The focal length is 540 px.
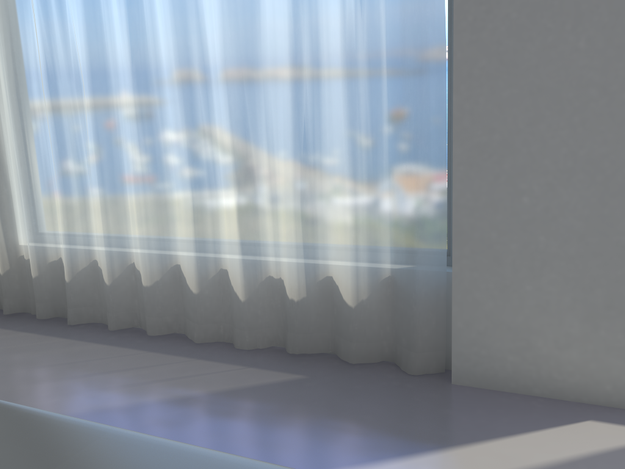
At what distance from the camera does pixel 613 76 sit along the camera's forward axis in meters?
2.05

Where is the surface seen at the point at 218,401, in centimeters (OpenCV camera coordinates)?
(-43, 76, 246)

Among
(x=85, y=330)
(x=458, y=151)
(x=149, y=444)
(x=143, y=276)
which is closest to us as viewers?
(x=149, y=444)

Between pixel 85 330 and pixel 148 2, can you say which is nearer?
pixel 148 2

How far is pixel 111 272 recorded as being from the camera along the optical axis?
334cm

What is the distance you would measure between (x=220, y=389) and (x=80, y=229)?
1536 millimetres

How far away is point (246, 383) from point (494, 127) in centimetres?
163

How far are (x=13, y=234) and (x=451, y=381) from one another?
3.02 m

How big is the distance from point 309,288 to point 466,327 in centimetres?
81

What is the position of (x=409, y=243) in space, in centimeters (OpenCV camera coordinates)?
(45, 4, 255)

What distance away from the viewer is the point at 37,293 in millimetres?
3633

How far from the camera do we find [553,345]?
231cm

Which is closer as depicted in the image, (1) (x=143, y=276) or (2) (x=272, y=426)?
(2) (x=272, y=426)

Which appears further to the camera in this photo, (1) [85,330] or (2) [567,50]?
(1) [85,330]

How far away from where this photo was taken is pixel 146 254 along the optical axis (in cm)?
320

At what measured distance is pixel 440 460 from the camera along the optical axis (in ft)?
6.40

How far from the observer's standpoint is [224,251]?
3.05 metres

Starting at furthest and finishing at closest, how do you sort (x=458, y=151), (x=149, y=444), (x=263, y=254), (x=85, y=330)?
(x=85, y=330)
(x=263, y=254)
(x=458, y=151)
(x=149, y=444)

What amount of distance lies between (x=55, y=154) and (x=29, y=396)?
1.48 meters

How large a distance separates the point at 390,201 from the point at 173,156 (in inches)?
49.9

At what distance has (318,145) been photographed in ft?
8.81

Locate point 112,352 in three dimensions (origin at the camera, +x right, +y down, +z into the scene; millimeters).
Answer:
(-1139, 673, 3083)

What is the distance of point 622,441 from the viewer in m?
2.02
